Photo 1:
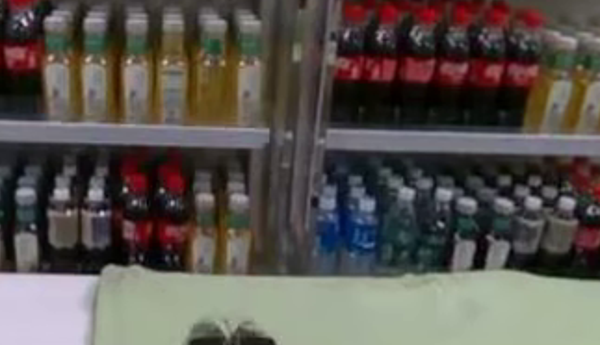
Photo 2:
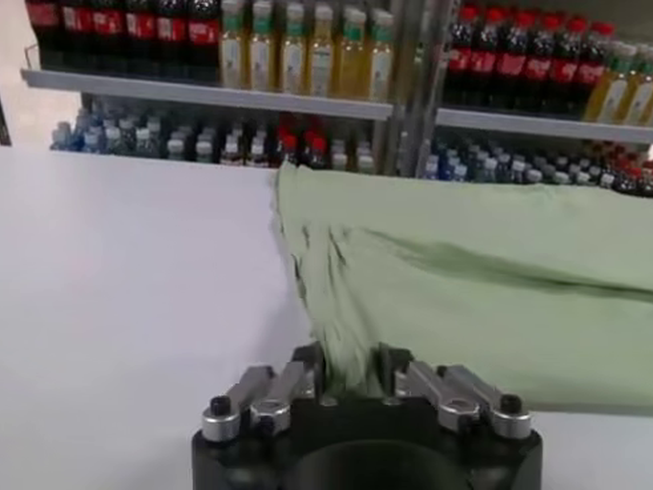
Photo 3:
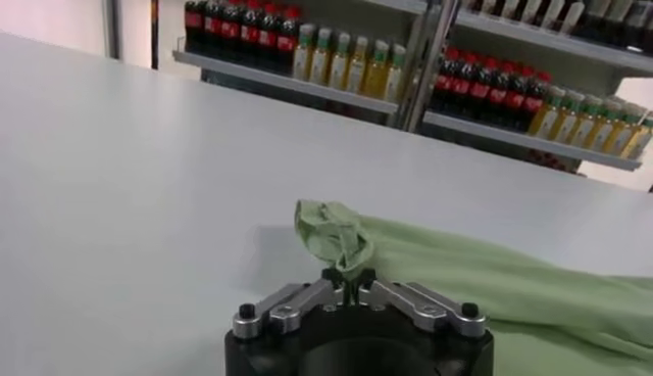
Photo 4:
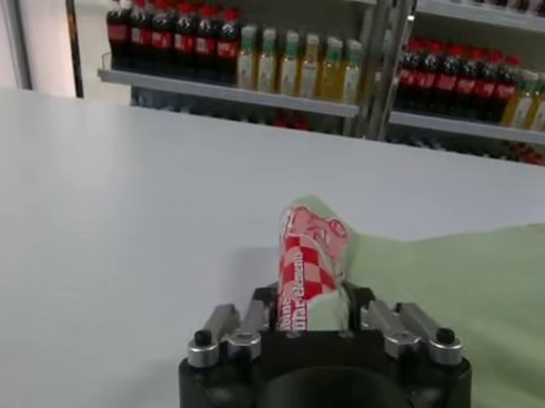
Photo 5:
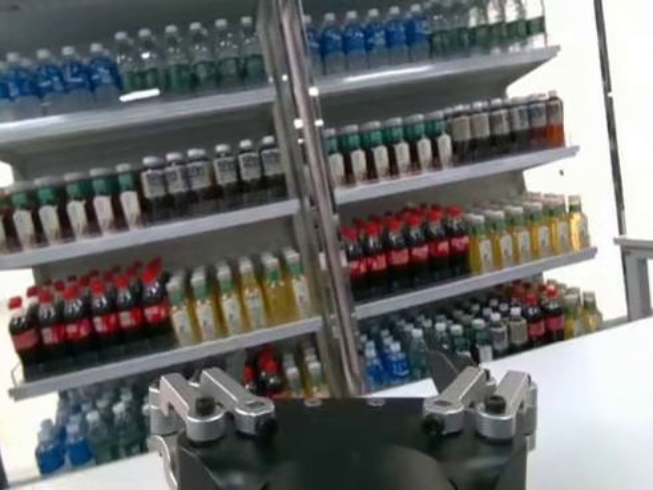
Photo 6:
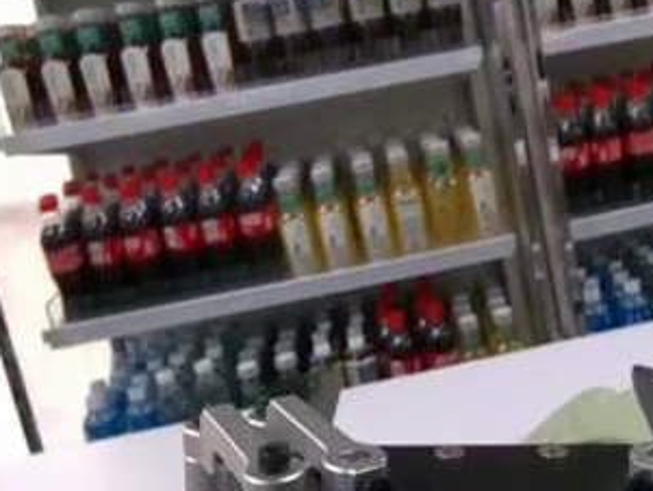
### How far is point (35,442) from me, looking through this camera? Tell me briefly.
137 centimeters, roughly.

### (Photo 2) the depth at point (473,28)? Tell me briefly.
I'd say 106 centimeters.

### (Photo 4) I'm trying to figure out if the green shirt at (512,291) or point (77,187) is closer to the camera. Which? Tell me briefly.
Pretty sure it's the green shirt at (512,291).

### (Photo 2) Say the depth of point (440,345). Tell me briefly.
I'd estimate 26 centimeters.

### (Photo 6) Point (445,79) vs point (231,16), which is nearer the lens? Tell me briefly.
Point (231,16), I think.

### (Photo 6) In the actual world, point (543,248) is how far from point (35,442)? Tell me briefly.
Approximately 96 centimeters.

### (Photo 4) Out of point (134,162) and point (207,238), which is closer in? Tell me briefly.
That would be point (207,238).

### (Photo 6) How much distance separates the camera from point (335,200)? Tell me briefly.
Point (335,200) sits about 135 centimeters away.

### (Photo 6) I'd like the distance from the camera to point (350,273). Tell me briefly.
About 135 centimeters from the camera.

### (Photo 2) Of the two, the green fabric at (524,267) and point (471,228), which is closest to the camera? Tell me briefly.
Closer: the green fabric at (524,267)

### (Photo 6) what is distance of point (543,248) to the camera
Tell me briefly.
I'd estimate 125 centimeters.

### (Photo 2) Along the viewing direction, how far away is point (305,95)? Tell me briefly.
110 centimeters.

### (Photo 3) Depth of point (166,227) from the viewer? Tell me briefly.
It's 25 centimeters away.

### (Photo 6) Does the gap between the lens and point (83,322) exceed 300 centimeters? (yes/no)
no

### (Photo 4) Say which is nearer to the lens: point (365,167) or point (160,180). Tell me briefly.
Point (160,180), by the look of it.

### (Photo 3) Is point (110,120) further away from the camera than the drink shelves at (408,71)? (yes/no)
no

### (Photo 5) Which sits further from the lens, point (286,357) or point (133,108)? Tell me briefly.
That's point (286,357).

